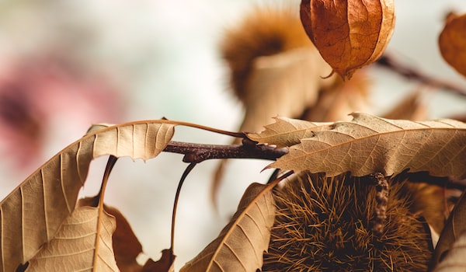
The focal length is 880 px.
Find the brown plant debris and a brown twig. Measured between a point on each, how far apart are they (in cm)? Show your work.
Brown plant debris: at (380, 204), depth ≈ 32.2 cm
Brown twig: at (223, 151), depth ≈ 33.3 cm
Difference in the image plane ≈ 6.1 cm
Depth difference = 33.3 − 32.2 = 1.1 cm
Distance = √(difference in the image plane² + depth difference²) = √(6.1² + 1.1²) = 6.2 cm
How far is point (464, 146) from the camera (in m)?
0.312
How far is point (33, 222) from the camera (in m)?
0.308
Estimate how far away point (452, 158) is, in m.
0.312
